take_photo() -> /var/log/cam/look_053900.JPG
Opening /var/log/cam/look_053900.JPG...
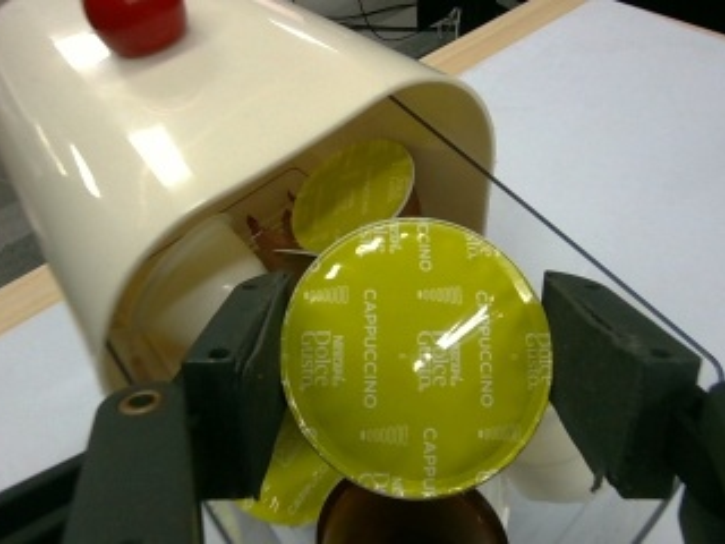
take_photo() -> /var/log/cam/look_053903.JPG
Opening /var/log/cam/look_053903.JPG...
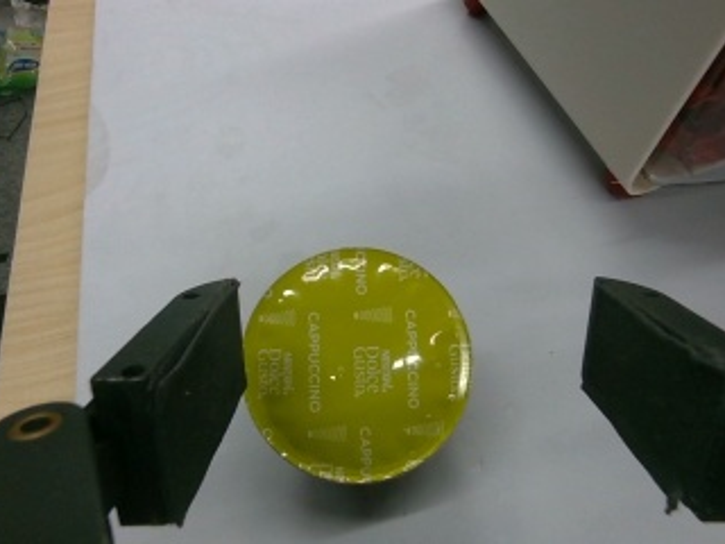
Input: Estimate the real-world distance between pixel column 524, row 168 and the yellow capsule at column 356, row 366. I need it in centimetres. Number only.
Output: 11.7
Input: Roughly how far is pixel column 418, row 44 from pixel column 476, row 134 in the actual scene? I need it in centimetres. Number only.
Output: 6.4
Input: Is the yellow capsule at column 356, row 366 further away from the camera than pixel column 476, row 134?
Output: no
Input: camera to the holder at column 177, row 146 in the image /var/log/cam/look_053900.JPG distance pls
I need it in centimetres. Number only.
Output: 11.5
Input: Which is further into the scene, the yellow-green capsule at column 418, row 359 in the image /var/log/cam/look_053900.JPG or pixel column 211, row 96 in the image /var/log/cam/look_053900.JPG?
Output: pixel column 211, row 96 in the image /var/log/cam/look_053900.JPG
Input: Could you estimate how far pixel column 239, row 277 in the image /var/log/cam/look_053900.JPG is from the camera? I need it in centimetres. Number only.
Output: 16.7
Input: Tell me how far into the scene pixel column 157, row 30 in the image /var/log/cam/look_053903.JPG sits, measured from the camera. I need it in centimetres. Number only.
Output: 24.4
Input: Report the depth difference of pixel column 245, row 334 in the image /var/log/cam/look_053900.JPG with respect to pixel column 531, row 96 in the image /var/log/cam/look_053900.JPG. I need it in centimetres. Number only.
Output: -37.5
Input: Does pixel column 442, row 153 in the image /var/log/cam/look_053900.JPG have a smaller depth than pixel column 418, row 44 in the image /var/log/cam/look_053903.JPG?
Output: yes
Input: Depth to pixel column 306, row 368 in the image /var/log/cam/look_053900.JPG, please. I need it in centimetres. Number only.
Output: 8.4
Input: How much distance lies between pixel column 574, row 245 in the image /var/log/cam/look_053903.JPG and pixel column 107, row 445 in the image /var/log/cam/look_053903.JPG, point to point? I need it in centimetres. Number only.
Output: 15.2
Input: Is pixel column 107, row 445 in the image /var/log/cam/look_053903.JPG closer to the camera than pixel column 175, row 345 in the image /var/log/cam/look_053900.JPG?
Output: yes
